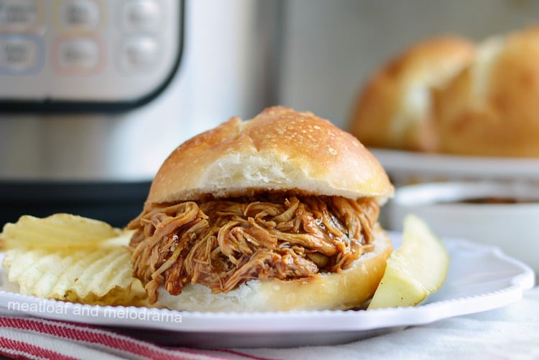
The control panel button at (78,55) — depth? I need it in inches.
About 23.8 in.
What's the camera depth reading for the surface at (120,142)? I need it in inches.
About 24.3 in.
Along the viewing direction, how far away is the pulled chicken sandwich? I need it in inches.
About 18.0 in.
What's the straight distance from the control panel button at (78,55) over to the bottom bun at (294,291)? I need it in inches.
About 8.9 in.
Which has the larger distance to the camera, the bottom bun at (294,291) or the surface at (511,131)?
The surface at (511,131).
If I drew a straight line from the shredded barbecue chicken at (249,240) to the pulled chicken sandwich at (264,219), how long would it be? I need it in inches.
About 0.5 in.
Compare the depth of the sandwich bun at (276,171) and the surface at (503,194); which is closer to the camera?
The sandwich bun at (276,171).
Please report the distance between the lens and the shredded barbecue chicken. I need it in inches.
About 17.7 in.
